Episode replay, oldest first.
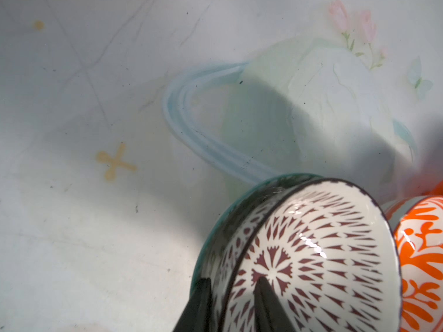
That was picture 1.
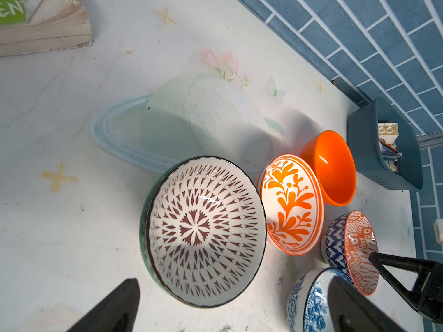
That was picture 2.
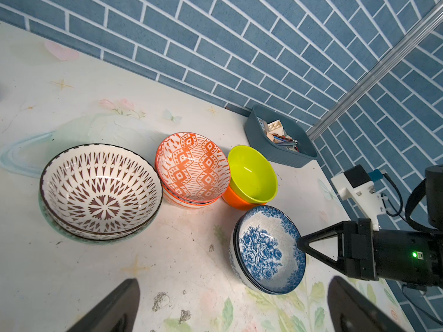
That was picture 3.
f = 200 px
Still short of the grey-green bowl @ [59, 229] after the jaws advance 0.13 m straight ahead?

no

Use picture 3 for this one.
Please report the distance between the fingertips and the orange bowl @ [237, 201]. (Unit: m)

Distance is 0.250 m.

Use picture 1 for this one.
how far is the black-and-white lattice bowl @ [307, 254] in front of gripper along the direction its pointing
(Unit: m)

0.039 m ahead.

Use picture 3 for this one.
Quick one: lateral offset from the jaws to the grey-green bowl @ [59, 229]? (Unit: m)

My estimate is 0.162 m to the left.

